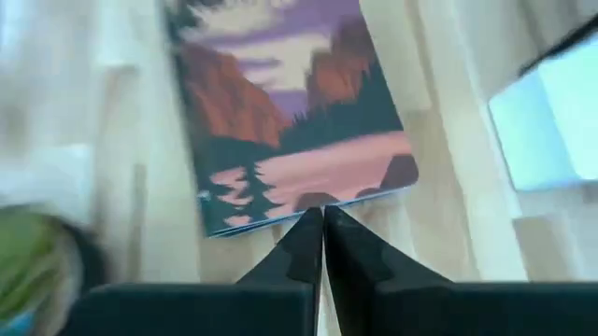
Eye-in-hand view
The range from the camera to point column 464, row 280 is 240mm.
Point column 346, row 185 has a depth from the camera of 223mm.
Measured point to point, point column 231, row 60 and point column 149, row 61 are 94mm apart.
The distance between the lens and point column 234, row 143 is 231mm.
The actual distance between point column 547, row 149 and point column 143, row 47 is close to 361mm.
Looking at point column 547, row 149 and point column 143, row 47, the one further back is point column 143, row 47.
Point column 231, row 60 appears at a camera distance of 248mm.
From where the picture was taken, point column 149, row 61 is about 284mm away.
